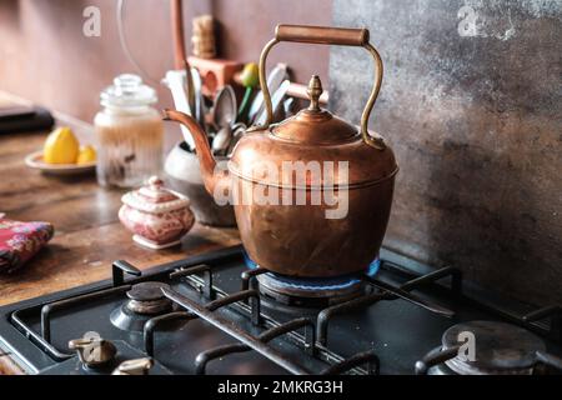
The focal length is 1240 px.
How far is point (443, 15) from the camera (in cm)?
154.9
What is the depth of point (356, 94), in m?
1.69
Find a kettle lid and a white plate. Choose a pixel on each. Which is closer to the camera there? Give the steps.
Kettle lid: at (315, 123), depth ~ 145.8 cm
White plate: at (58, 168), depth ~ 200.1 cm
Depths: 145.8 < 200.1
Closer: kettle lid
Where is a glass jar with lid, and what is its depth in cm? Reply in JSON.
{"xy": [128, 134], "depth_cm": 195.8}
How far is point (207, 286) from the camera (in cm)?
153.6
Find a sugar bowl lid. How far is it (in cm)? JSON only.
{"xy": [155, 198], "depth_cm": 168.6}
